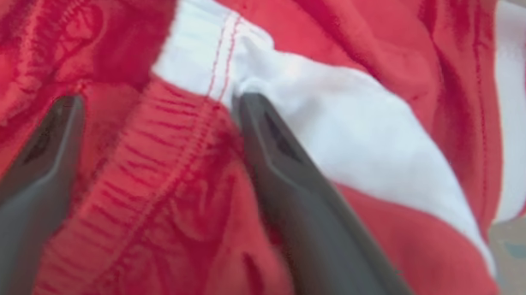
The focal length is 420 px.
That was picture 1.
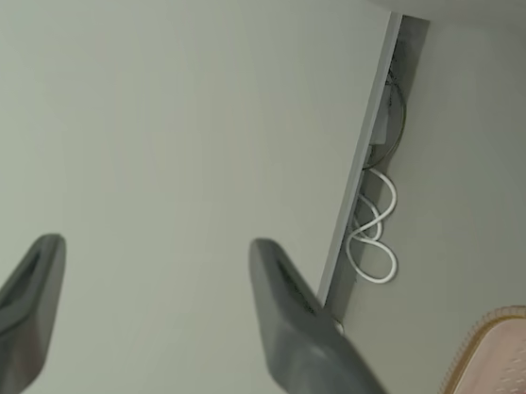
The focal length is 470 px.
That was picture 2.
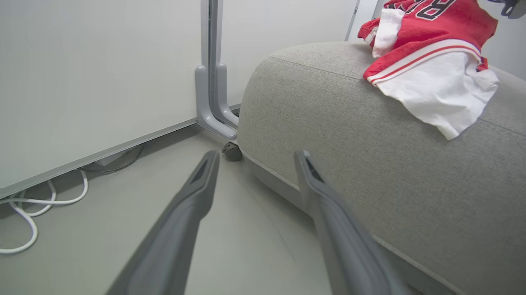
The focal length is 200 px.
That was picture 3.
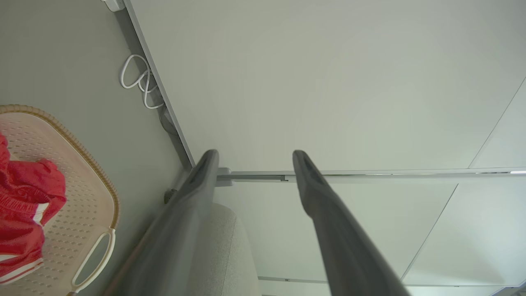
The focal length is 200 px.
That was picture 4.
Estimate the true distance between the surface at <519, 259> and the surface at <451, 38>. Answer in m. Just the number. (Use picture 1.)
0.154

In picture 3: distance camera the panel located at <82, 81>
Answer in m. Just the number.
0.365

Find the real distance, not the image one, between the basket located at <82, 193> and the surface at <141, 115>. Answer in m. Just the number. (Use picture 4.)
0.368

